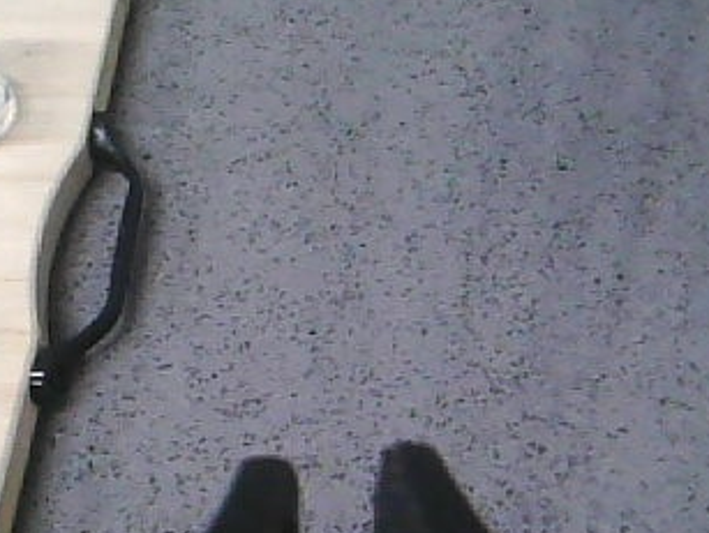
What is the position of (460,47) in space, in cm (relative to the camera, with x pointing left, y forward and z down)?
(-4.1, 43.4, -8.5)

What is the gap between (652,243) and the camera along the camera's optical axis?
37.4cm

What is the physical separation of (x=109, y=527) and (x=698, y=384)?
17.7cm

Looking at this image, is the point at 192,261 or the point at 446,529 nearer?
the point at 446,529

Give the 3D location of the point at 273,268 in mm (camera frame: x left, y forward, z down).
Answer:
(27, 373, 1)

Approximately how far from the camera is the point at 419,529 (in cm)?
9.7

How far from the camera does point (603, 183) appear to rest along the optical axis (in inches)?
15.36

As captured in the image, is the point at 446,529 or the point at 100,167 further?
the point at 100,167

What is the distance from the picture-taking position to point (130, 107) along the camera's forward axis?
1.380ft

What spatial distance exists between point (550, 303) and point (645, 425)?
0.162 ft

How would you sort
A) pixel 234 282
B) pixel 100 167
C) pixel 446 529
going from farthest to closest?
1. pixel 100 167
2. pixel 234 282
3. pixel 446 529

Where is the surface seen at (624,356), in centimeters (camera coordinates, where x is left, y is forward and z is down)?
(-8.3, 34.9, 2.7)

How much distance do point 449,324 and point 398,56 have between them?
12.5 cm

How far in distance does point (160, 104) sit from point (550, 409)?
0.186 m

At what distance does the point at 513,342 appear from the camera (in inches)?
13.88

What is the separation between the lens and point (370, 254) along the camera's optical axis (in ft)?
1.230

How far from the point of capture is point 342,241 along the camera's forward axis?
37.9 cm

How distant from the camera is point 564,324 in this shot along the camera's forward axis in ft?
1.169

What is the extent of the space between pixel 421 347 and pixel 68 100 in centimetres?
15.6

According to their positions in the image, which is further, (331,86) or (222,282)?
(331,86)

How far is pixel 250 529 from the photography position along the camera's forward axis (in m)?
0.097

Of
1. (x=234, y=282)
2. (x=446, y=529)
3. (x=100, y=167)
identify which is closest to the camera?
(x=446, y=529)

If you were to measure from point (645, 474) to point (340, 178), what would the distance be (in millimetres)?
144
